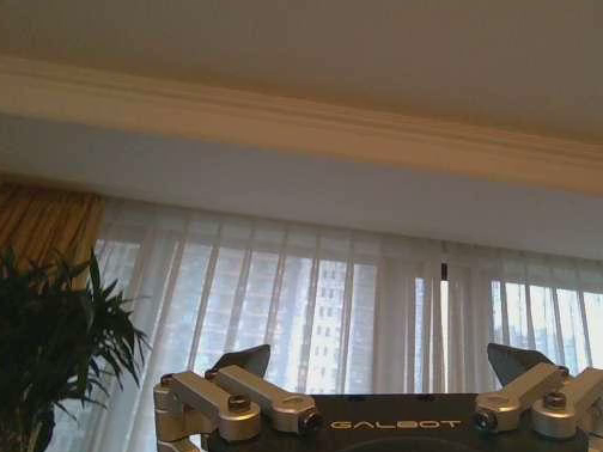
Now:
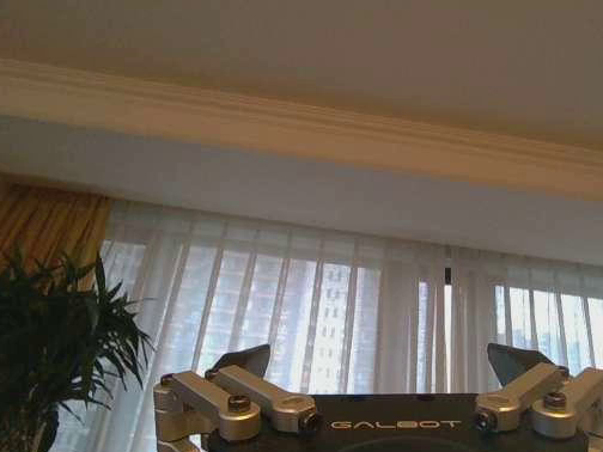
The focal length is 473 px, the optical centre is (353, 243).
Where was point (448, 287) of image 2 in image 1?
[444, 283]
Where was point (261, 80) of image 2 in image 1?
[256, 76]
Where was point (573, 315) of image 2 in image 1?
[569, 310]
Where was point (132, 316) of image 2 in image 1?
[127, 314]
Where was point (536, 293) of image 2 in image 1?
[532, 288]
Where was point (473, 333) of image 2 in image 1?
[469, 330]
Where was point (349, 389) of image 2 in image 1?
[347, 388]
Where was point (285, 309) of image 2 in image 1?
[281, 308]
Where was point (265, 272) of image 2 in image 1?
[260, 270]
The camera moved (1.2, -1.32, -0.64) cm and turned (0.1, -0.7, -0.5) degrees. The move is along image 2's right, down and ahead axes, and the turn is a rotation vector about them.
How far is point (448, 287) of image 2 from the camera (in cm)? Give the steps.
Match in image 1: (444, 283)
Lens distortion: small
Without the rotation = (444, 283) rotated by (-0.1, 0.7, 0.5) degrees = (450, 285)
Disparity in x = 450 − 448 = 2 px, too small to triangulate
Depth by eye ≈ 270.2 cm
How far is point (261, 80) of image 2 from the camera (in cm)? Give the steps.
Match in image 1: (256, 76)
Lens distortion: small
Without the rotation = (256, 76) rotated by (-0.1, 0.7, 0.5) degrees = (264, 77)
Disparity in x = 264 − 261 = 3 px, too small to triangulate
Depth by eye ≈ 183.2 cm
